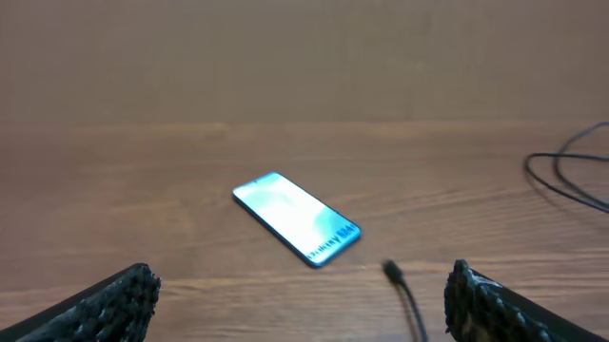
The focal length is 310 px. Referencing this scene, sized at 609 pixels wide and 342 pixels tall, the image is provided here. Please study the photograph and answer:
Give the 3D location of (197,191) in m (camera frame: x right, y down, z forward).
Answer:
(-0.142, 0.026, 0.406)

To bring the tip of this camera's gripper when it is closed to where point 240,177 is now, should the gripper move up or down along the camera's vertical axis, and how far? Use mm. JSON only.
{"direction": "up", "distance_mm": 26}

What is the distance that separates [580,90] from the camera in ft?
2.172

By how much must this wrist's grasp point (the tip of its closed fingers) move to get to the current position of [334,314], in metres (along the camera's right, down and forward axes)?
(0.026, 0.089, 0.168)

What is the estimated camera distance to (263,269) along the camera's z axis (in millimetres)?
303

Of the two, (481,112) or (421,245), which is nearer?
(421,245)

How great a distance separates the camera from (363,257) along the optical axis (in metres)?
0.318

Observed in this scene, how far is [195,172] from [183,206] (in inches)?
3.11

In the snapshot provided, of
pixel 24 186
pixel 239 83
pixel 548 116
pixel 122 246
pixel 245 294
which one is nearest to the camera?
pixel 245 294

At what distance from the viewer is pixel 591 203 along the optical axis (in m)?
0.409

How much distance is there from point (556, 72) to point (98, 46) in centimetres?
87.8

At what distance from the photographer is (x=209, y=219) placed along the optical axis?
0.361 meters

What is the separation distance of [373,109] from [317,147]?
183 mm

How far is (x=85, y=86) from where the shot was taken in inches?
21.57

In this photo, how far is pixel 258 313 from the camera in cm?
26.2

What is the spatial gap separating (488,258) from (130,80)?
2.003ft

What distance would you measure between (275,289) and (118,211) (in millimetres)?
223

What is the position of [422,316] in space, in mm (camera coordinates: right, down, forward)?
(101, 125, 264)

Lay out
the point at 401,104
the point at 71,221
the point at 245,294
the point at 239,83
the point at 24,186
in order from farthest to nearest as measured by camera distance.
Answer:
the point at 401,104 > the point at 239,83 > the point at 24,186 > the point at 71,221 > the point at 245,294

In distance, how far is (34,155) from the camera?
1.551 feet

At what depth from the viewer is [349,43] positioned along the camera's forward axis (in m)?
0.562

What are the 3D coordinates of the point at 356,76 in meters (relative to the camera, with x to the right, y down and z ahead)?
(0.098, -0.183, 0.594)

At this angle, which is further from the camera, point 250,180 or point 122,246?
point 250,180

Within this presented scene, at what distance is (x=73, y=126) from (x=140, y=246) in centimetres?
38.4

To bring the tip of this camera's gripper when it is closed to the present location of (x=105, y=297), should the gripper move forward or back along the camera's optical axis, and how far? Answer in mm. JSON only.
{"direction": "back", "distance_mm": 22}

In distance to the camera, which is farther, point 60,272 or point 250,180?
point 250,180

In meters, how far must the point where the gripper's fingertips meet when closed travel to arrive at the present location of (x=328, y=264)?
0.223
